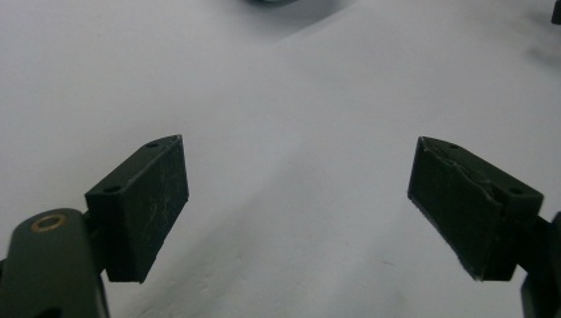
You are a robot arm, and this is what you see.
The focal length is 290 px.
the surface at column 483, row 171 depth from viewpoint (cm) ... 7.7
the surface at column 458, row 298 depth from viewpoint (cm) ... 14.7
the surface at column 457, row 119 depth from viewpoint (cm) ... 22.2
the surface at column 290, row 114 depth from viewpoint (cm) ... 19.3
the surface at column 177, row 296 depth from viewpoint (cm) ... 12.4
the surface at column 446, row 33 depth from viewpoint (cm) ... 28.4
